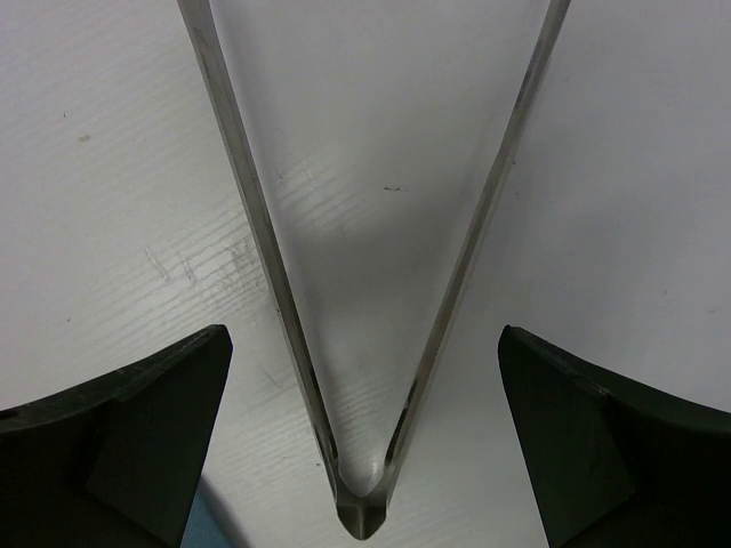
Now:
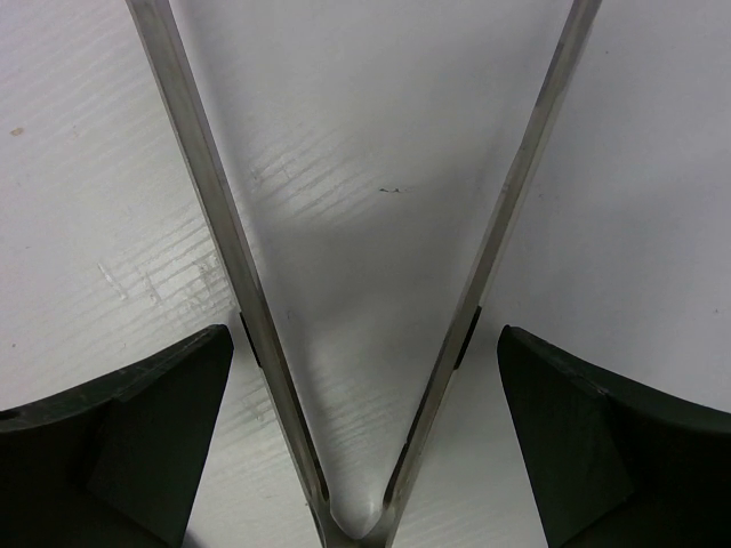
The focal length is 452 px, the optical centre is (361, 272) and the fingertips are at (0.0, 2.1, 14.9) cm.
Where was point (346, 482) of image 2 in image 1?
[353, 444]
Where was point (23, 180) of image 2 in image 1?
[86, 179]
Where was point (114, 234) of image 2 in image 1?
[161, 224]
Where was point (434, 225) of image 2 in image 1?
[428, 218]
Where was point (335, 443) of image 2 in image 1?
[343, 408]
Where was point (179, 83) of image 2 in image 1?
[224, 100]
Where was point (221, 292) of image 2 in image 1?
[249, 274]
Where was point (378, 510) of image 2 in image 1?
[380, 470]
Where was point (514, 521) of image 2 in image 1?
[499, 480]
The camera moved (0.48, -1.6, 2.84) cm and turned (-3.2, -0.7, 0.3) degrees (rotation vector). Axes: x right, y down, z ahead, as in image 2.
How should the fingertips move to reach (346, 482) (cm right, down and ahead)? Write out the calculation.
Match in image 1: (353, 444)
Lens distortion: small
Corrected for the turn = (353, 444) rotated by (3.2, 0.7, -0.3) degrees = (359, 416)
Shift in y = 416 - 482 = -66 px
Pixels from centre = 416 - 272 = 144 px
Depth = (focal length × move down - pixels from centre × move ahead) / shift = (452 × (-1.6) - 144 × 2.84) / (-66) = (-723.2 - 408.96) / (-66) = -1132.16 / (-66) = 17.2 cm
Right of the camera = (x - centre x) × depth / focal length = (346 - 361) × 17.2 / 452 = -0.6 cm
Down from the camera = (y - centre y) × depth / focal length = (482 - 272) × 17.2 / 452 = 8.0 cm
Offset = (right, down, depth) - fingertips = (-0.6, 8.0, 17.2) - (0.0, 2.1, 14.9) = (-0.6, 5.9, 2.3) cm
Would closing now pinch that exact spot? no
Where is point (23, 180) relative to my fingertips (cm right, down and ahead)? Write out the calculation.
Match in image 1: (86, 179)
Lens distortion: small
Corrected for the turn = (86, 179) rotated by (3.2, 0.7, -0.3) degrees = (89, 155)
Shift in x = 89 - 23 = 66 px
Pixels from centre = 89 - 361 = -272 px
Depth = (focal length × move right - pixels from centre × move ahead) / shift = (452 × 0.48 - (-272) × 2.84) / 66 = (216.96 - (-772.48)) / 66 = 989.44 / 66 = 15.0 cm
Right of the camera ≈ -11.4 cm
Down from the camera ≈ -3.1 cm
Offset = (right, down, depth) - fingertips = (-11.4, -3.1, 15.0) - (0.0, 2.1, 14.9) = (-11.4, -5.2, 0.1) cm
Would closing now pinch that exact spot? no
